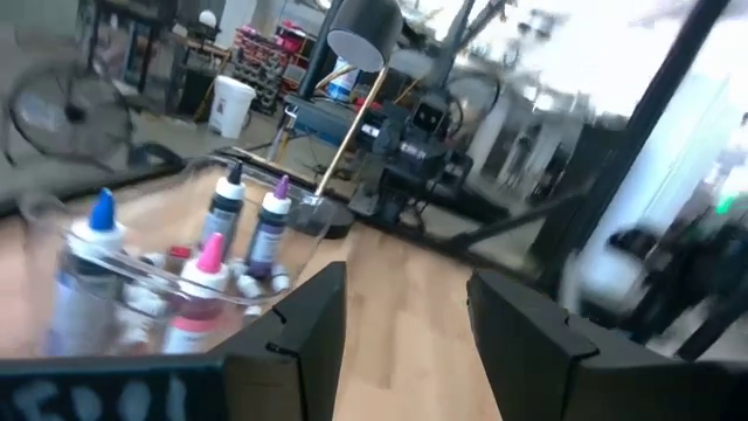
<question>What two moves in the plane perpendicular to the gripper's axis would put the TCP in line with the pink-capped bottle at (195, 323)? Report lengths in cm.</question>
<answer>Left by 13.2cm, down by 10.0cm.</answer>
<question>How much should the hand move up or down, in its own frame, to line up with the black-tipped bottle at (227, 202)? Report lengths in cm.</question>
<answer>Down by 6.4cm.</answer>
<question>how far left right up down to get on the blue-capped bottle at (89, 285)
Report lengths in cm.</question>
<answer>Left by 20.4cm, down by 7.6cm.</answer>
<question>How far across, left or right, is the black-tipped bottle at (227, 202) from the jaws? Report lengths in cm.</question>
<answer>Left by 16.2cm.</answer>
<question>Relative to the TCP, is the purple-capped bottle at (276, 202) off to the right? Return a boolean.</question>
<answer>False</answer>
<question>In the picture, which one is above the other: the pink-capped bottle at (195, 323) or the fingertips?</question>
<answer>The fingertips.</answer>
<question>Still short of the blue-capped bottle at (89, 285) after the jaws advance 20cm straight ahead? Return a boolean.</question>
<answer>False</answer>
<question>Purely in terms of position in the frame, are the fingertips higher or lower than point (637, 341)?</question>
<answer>Higher.</answer>
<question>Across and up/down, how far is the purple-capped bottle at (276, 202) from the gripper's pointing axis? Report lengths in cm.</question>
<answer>Left by 12.2cm, down by 7.5cm.</answer>
